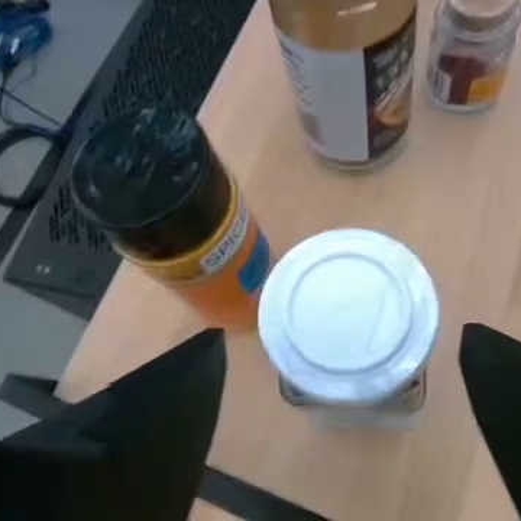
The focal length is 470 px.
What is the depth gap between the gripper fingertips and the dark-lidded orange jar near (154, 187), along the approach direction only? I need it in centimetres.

3.5 cm

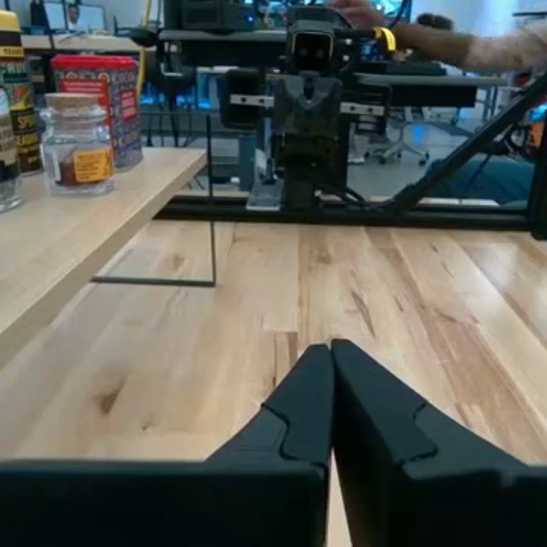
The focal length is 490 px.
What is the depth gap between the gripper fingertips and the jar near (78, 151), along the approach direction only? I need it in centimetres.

21.5 cm

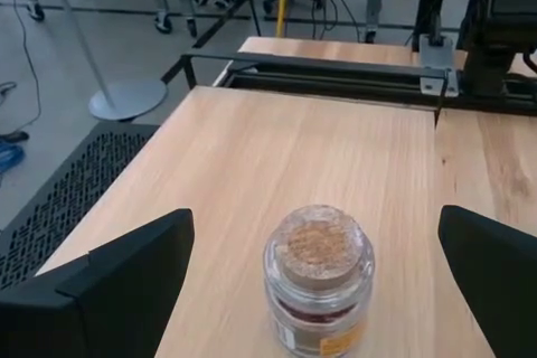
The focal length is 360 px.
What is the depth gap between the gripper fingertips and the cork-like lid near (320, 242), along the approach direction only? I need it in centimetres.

0.7 cm

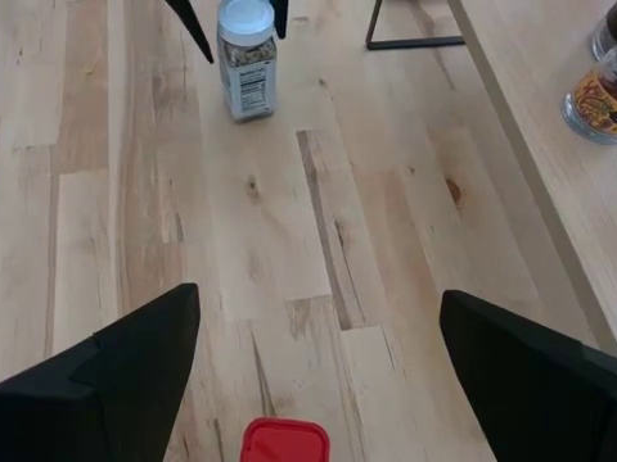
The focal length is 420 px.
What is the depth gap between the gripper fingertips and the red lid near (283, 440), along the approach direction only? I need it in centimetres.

7.6 cm

